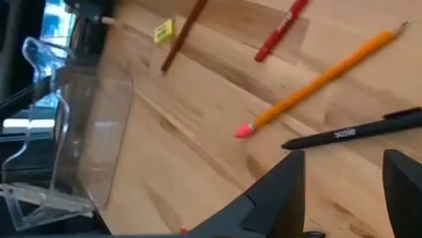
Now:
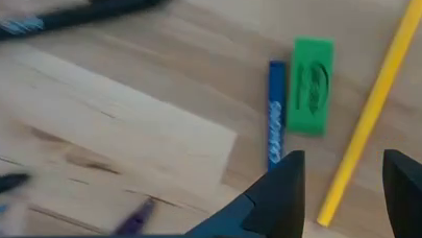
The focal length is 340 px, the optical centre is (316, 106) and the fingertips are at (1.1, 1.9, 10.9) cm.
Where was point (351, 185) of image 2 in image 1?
out of view
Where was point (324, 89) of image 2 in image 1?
out of view
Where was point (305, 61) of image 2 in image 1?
out of view
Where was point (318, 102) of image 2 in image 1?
out of view
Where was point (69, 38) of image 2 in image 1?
[369, 143]
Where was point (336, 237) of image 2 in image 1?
out of view
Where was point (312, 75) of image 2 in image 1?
out of view
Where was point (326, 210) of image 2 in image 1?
out of view
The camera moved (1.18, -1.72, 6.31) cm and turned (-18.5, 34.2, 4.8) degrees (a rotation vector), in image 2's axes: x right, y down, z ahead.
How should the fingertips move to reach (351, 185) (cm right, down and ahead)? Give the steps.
In image 1: out of view, so can't triangulate
Estimated depth ≈ 18.5 cm
Right of the camera = (x - centre x) × depth / focal length = (351 - 316) × 18.5 / 340 = 1.9 cm
Down from the camera = (y - centre y) × depth / focal length = (185 - 106) × 18.5 / 340 = 4.3 cm
Offset = (right, down, depth) - fingertips = (1.9, 4.3, 18.5) - (1.1, 1.9, 10.9) = (0.8, 2.4, 7.6) cm
Is that point where the fingertips would close? no
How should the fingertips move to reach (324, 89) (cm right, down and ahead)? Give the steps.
In image 1: out of view, so can't triangulate
Estimated depth ≈ 16.6 cm
Right of the camera = (x - centre x) × depth / focal length = (324 - 316) × 16.6 / 340 = 0.4 cm
Down from the camera = (y - centre y) × depth / focal length = (89 - 106) × 16.6 / 340 = -0.8 cm
Offset = (right, down, depth) - fingertips = (0.4, -0.8, 16.6) - (1.1, 1.9, 10.9) = (-0.7, -2.7, 5.7) cm
Is that point where the fingertips would close? no
